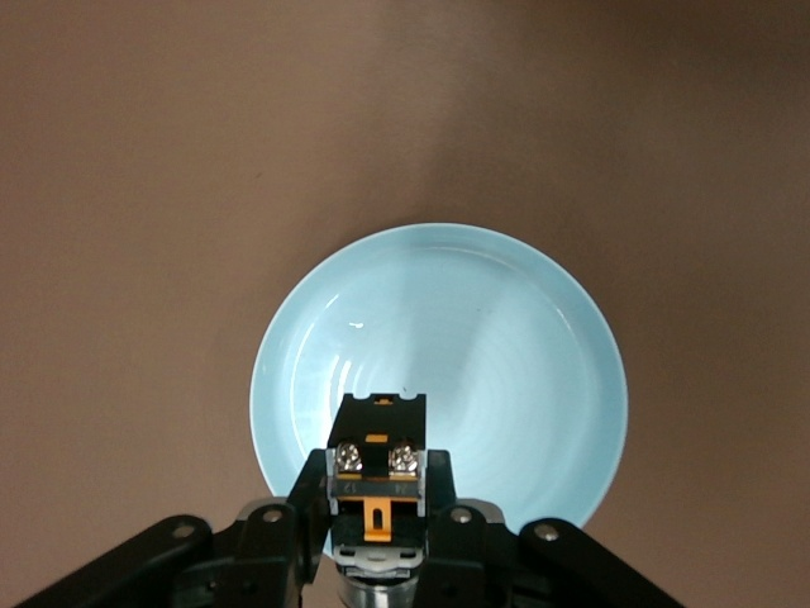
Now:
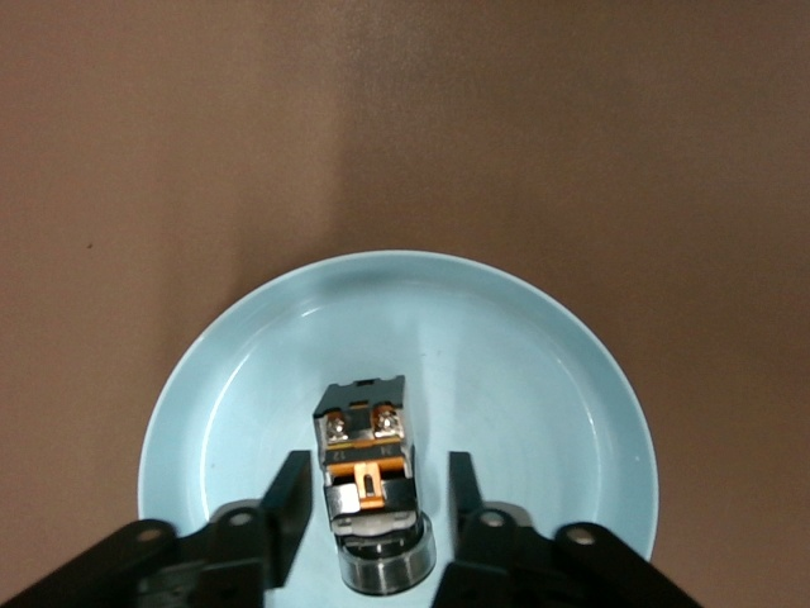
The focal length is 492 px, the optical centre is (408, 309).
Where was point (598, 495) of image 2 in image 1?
[578, 443]
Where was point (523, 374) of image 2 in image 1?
[546, 339]
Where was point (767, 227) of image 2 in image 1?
[740, 278]
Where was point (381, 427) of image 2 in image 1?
moved
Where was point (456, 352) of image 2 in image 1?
[502, 312]
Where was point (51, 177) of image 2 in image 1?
[246, 120]
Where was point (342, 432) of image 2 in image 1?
moved
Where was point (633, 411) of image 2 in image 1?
[618, 381]
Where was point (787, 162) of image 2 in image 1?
[764, 235]
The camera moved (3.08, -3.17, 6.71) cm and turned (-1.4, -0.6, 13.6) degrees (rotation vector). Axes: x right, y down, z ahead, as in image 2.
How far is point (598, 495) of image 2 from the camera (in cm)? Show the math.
Match in image 1: (578, 443)
Lens distortion: small
With the camera's turn undone = (578, 443) rotated by (1.4, 0.6, -13.6) degrees = (608, 387)
Disparity in y = 387 − 495 = -108 px
Pixels from centre = 387 − 309 = 78 px
Depth = (focal length × move down − pixels from centre × move ahead) / disparity = (492 × (-3.17) − 78 × 6.71) / (-108) = (-1559.64 − 523.38) / (-108) = -2083.02 / (-108) = 19.3 cm
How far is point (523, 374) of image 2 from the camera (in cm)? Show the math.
Match in image 1: (546, 339)
Lens distortion: small
With the camera's turn undone = (546, 339) rotated by (1.4, 0.6, -13.6) degrees = (553, 293)
Disparity in y = 293 − 374 = -81 px
Pixels from centre = 293 − 309 = -16 px
Depth = (focal length × move down − pixels from centre × move ahead) / disparity = (492 × (-3.17) − (-16) × 6.71) / (-81) = (-1559.64 − (-107.36)) / (-81) = -1452.28 / (-81) = 17.9 cm
